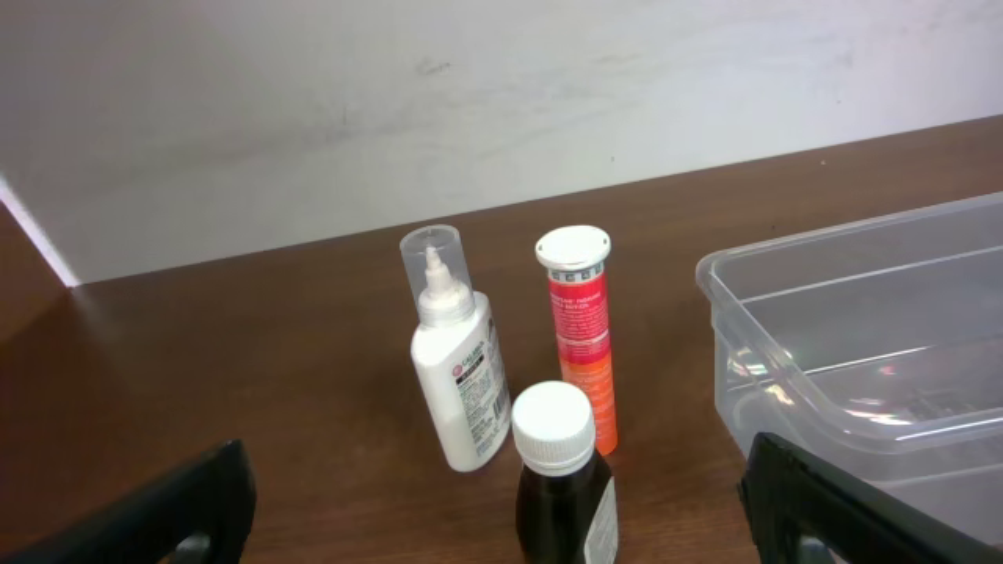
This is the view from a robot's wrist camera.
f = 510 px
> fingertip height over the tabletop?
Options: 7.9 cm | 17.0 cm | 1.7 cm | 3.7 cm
17.0 cm
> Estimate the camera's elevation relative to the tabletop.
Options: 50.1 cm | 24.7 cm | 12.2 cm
24.7 cm
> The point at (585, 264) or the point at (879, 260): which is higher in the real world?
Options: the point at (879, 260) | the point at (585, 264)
the point at (585, 264)
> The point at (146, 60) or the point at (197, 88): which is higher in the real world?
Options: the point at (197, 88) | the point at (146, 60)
the point at (146, 60)
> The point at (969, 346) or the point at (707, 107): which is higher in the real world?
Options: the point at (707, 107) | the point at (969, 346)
the point at (707, 107)
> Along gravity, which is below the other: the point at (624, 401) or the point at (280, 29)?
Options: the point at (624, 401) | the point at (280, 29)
the point at (624, 401)
